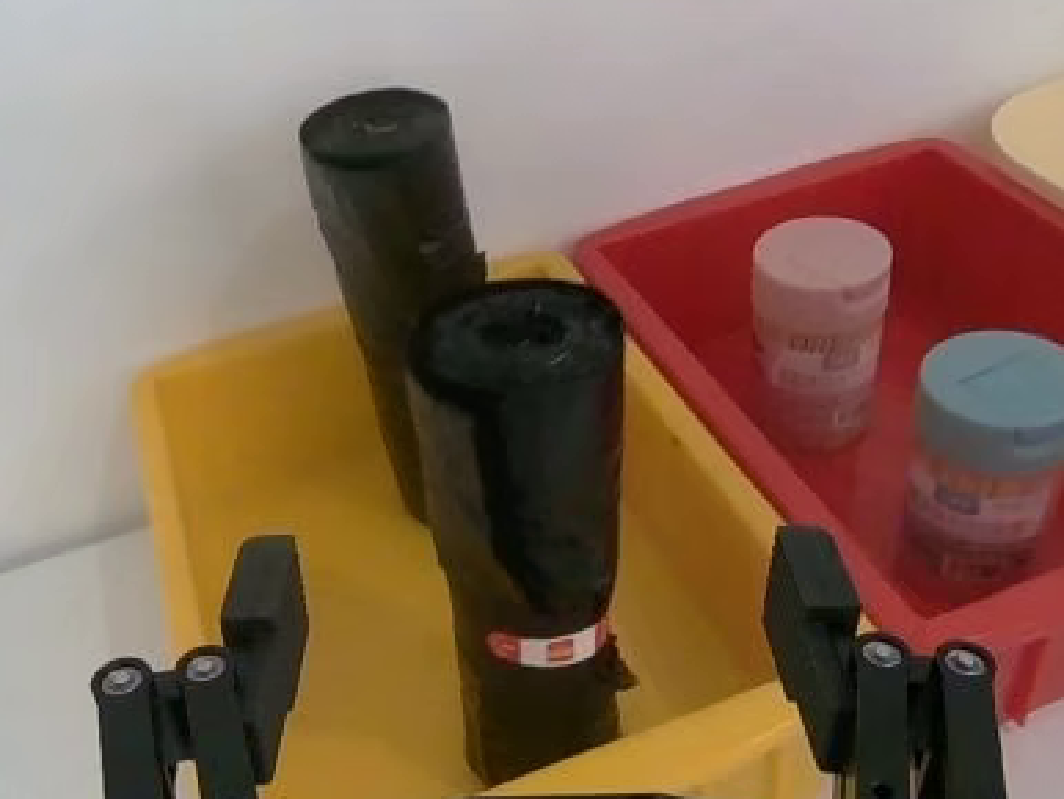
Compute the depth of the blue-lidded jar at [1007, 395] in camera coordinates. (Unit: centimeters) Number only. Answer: 32.3
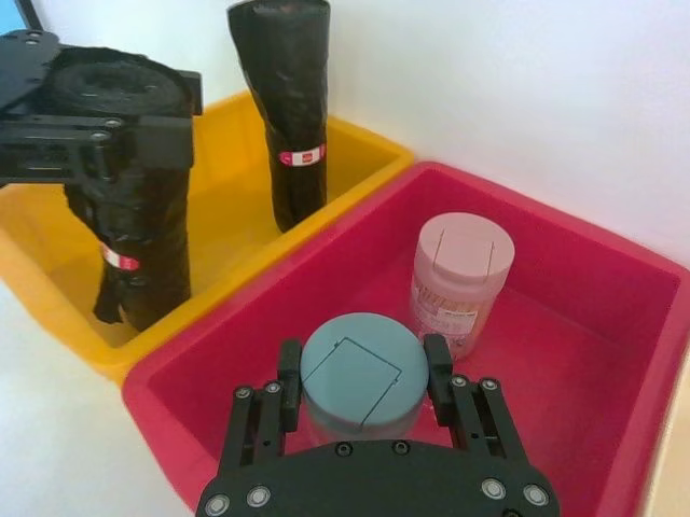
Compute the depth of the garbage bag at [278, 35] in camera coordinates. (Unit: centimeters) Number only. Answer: 21.9
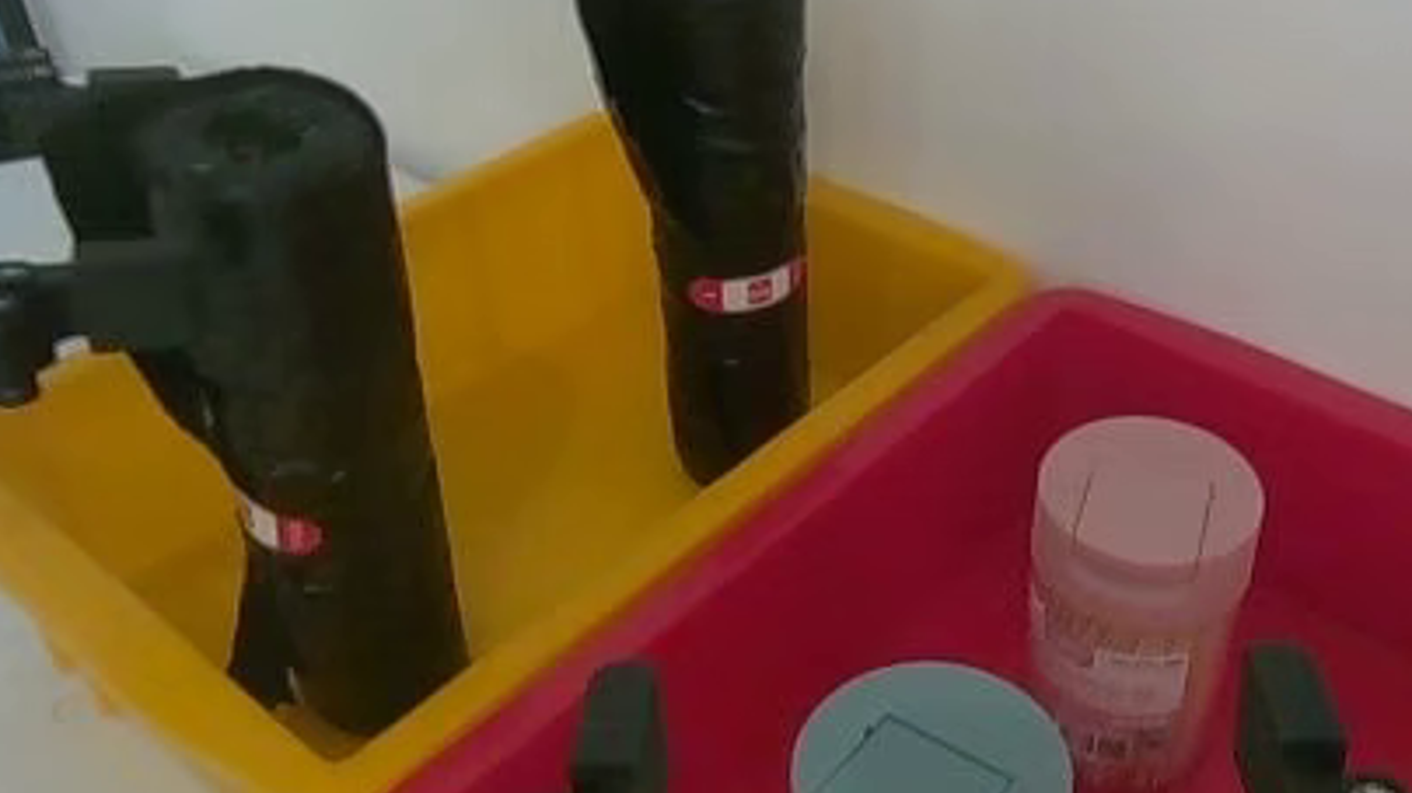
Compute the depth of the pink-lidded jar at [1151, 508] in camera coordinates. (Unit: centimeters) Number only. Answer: 28.8
